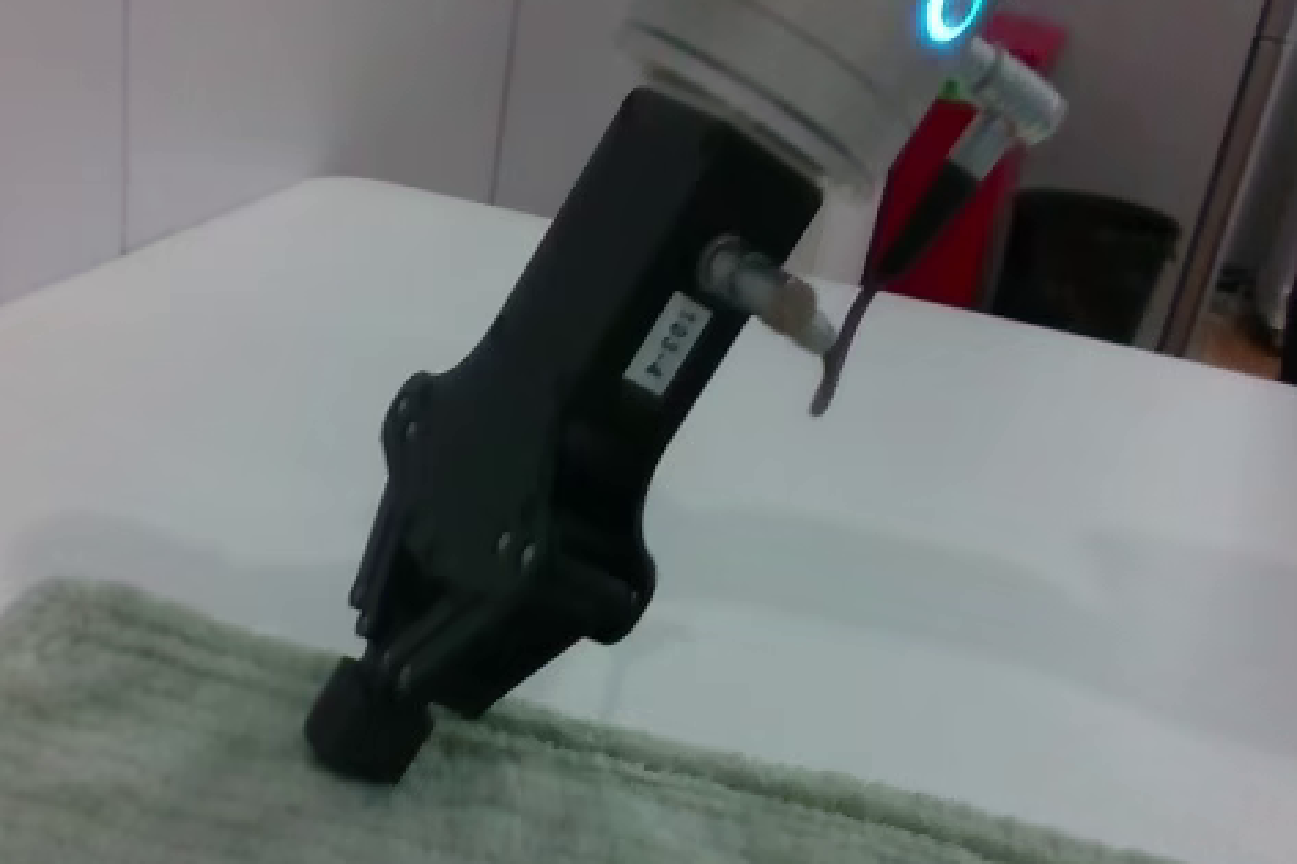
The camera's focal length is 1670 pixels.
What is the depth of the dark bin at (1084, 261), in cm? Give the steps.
Physical size ≈ 23.4 cm
Edge pixels: (1006, 246), (1159, 280)
Apparent size = √((1159 - 1006)² + (280 - 246)²) = 157 px
Depth = focal length · physical size / apparent size = 1670 · 23.4 / 157 = 248.9 cm
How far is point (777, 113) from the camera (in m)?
0.272
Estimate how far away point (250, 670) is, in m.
0.363
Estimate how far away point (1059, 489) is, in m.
0.530
